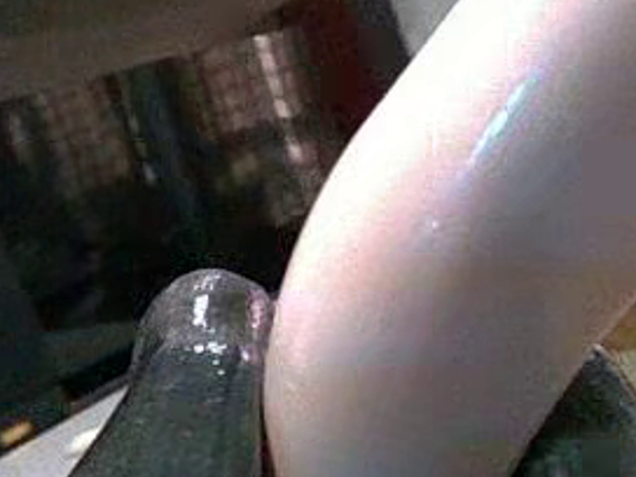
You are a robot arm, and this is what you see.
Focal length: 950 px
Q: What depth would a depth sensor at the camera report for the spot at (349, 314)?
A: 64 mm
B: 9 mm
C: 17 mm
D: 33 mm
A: A
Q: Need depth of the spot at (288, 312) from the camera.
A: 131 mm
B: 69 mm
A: B
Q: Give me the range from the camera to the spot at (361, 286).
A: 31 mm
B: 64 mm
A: B
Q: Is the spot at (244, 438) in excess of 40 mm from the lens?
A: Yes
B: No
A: A
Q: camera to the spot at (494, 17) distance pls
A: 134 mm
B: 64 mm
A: B
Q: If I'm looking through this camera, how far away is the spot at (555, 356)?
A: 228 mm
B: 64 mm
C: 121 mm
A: B
